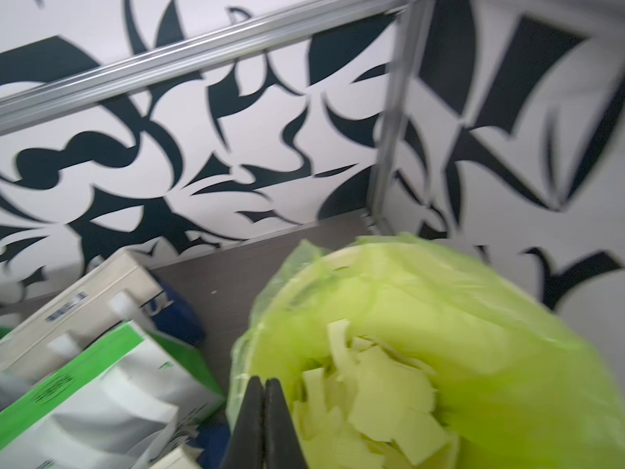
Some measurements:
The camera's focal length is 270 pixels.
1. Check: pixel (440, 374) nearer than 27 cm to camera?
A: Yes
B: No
B
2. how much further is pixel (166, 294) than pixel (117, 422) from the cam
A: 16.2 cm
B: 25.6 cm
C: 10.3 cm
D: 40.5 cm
C
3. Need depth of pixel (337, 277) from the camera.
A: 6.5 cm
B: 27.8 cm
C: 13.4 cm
B
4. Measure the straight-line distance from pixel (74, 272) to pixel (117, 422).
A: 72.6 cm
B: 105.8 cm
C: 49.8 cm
C
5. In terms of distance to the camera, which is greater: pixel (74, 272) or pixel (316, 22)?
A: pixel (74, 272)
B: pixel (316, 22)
A
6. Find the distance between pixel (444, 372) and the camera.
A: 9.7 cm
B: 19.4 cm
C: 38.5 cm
C
